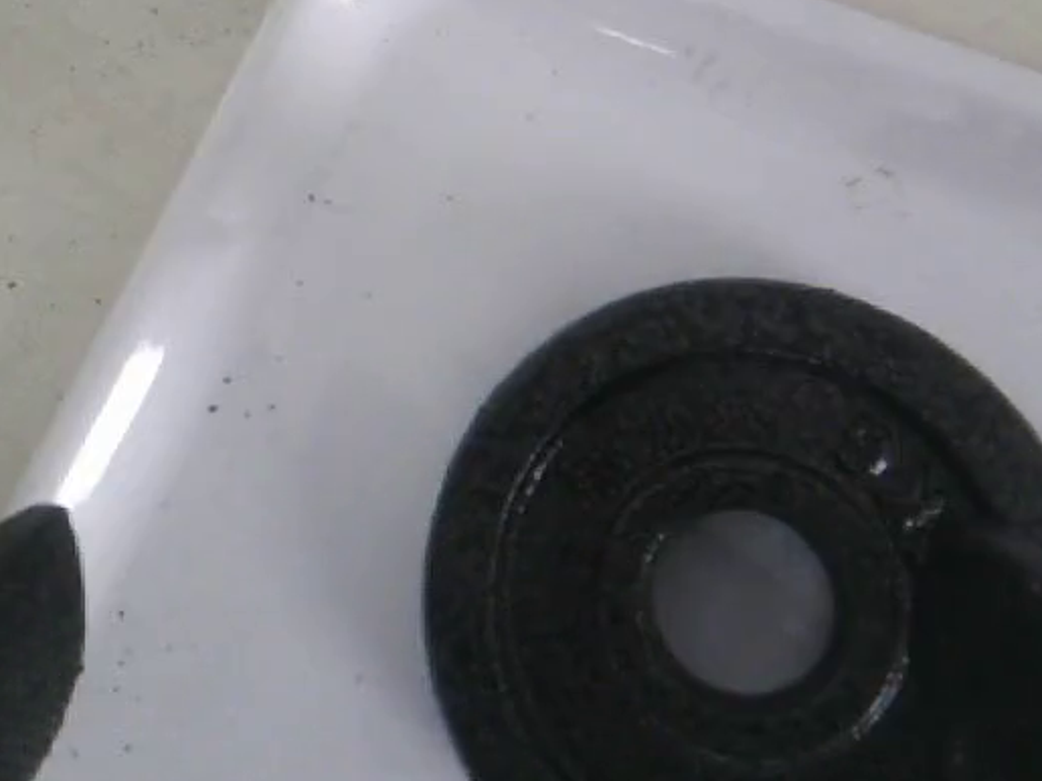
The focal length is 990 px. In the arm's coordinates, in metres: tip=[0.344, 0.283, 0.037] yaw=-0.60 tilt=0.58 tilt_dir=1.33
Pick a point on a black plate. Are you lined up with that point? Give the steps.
Black plate: at (555, 537)
Where the gripper would land: (537, 560)
Gap right in the picture ≈ 0.003 m
Gap up in the picture ≈ 0.003 m
Picture right, in the arm's axes = (cos(yaw), sin(yaw)) = (cos(-0.60), sin(-0.60)) = (0.825, -0.565)
Picture up, in the arm's axes = (-sin(yaw), cos(yaw)) = (0.565, 0.825)
Move = gap right · picture right + gap up · picture up = 0.003 · (0.825, -0.565) + 0.003 · (0.565, 0.825) = (0.004, 0.001) m
New position = tip + move = (0.344, 0.283) + (0.004, 0.001) = (0.348, 0.284) m
Distance to move = √(0.004² + 0.001²) = 0.004 m
Lined up (within 0.02 m)? 0.004 < 0.02, so yes
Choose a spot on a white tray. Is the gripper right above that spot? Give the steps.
White tray: at (476, 170)
Where the gripper would land: (537, 560)
Gap right in the picture ≈ -0.015 m
Gap up in the picture ≈ 0.064 m
Picture right, in the arm's axes = (cos(yaw), sin(yaw)) = (cos(-0.60), sin(-0.60)) = (0.825, -0.565)
Picture up, in the arm's axes = (-sin(yaw), cos(yaw)) = (0.565, 0.825)
Move = gap right · picture right + gap up · picture up = -0.015 · (0.825, -0.565) + 0.064 · (0.565, 0.825) = (0.024, 0.061) m
New position = tip + move = (0.344, 0.283) + (0.024, 0.061) = (0.368, 0.344) m
Distance to move = √(0.024² + 0.061²) = 0.066 m
Lined up (within 0.02 m)? 0.066 ≥ 0.02, so no
